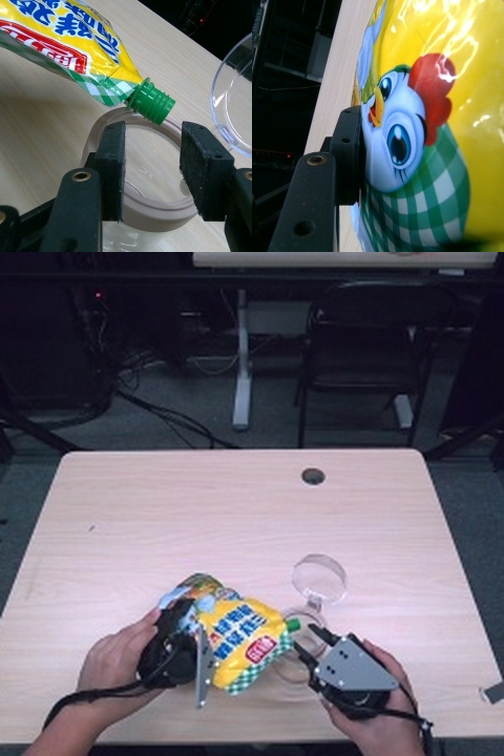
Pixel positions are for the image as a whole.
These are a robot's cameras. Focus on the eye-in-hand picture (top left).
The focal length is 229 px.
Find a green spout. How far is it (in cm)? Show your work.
Location: (152, 103)
Opposite edges: (134, 90), (166, 116)
Size in pixels = √((166 − 134)² + (116 − 90)²) = 41 px
Physical size ≈ 2.0 cm
Depth = focal length × physical size / size in pixels = 229 × 2.0 / 41 = 11.2 cm
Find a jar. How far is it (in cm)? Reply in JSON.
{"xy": [143, 207], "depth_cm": 10.9}
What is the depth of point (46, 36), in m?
0.11
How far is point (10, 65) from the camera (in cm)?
27.8
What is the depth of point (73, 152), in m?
0.23
